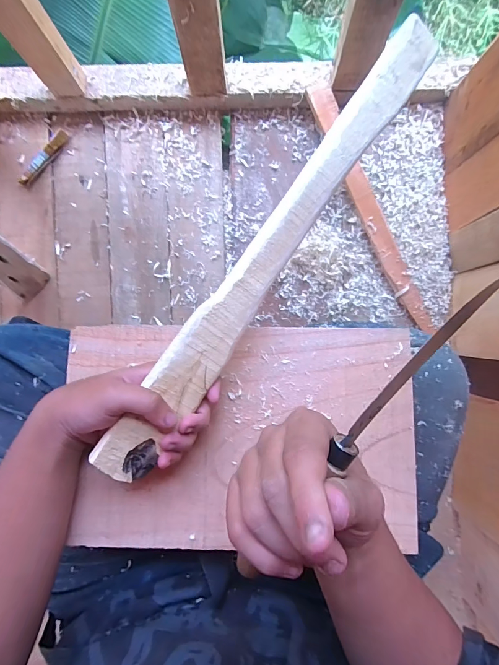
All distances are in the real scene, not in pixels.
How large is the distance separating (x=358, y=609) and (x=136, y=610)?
22.1 centimetres

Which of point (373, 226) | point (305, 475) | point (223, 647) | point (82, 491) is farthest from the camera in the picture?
point (373, 226)

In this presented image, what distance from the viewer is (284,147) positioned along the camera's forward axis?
0.55 meters

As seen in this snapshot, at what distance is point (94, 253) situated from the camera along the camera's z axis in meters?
0.55

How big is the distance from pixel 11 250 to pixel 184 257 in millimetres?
233

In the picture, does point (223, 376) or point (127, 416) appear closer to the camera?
point (127, 416)

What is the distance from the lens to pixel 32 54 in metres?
0.44

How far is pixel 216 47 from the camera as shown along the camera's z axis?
43.3 cm

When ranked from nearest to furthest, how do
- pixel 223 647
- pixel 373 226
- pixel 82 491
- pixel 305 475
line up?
pixel 305 475 < pixel 223 647 < pixel 82 491 < pixel 373 226

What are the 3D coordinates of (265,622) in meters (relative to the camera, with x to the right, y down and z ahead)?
(0.014, 0.264, 0.322)

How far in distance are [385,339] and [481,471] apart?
0.914 feet

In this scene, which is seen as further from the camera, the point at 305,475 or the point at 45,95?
the point at 45,95

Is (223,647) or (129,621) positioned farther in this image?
(129,621)

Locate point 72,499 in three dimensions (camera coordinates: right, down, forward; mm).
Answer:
(-156, 146, 310)

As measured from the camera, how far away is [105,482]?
0.33 meters

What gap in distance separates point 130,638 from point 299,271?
0.46 meters

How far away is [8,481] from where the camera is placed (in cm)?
27.4

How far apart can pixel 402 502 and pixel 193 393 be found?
0.22m

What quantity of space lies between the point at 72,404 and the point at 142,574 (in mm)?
220

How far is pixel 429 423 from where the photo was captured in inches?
13.80

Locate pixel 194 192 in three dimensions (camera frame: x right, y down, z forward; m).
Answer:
(-0.086, -0.216, 0.548)

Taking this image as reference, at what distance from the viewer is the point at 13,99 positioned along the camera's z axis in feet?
1.69

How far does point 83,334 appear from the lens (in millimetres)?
341
